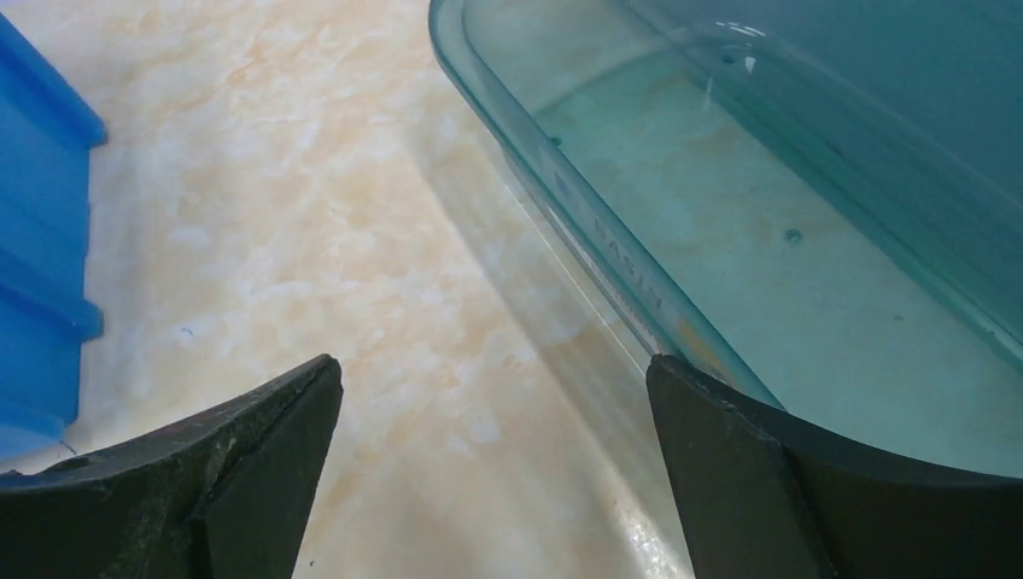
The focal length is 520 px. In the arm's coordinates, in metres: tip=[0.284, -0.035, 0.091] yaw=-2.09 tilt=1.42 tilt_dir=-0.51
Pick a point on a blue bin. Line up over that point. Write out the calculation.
Blue bin: at (51, 127)
Where the gripper would land: (515, 441)
Offset right in the image ≈ -0.246 m
Offset up in the image ≈ 0.161 m
Image right, in the arm's axes = (cos(yaw), sin(yaw)) = (cos(-2.09), sin(-2.09)) = (-0.496, -0.868)
Image up, in the arm's axes = (-sin(yaw), cos(yaw)) = (0.868, -0.496)
Move = offset right · image right + offset up · image up = -0.246 · (-0.496, -0.868) + 0.161 · (0.868, -0.496) = (0.262, 0.134) m
New position = tip + move = (0.284, -0.035) + (0.262, 0.134) = (0.546, 0.099) m
Length of the move = √(0.262² + 0.134²) = 0.294 m
Lined up before moving (within 0.02 m)? 0.294 ≥ 0.02, so no
